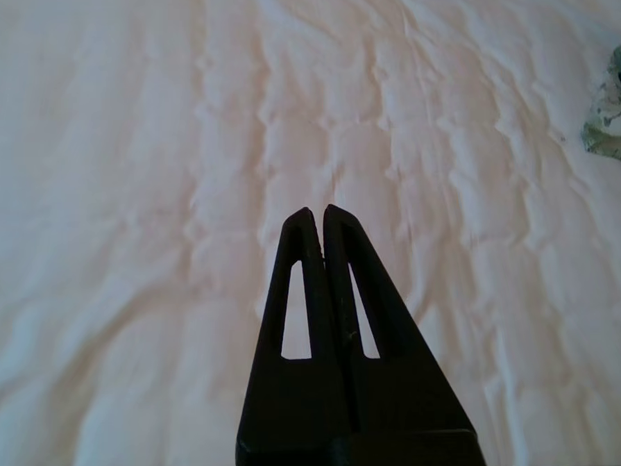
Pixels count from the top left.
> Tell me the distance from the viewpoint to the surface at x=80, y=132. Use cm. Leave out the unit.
40.3
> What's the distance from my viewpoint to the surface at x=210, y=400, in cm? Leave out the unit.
31.6
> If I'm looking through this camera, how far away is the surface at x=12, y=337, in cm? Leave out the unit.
30.9
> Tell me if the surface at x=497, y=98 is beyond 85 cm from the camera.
nope
